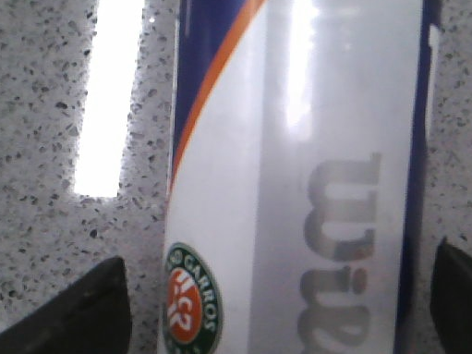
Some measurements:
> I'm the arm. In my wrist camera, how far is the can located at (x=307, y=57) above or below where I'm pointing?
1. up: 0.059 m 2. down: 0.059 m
1
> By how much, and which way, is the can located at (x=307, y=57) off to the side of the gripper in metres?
right: 0.004 m
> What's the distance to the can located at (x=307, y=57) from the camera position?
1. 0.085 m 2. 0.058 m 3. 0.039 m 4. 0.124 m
1
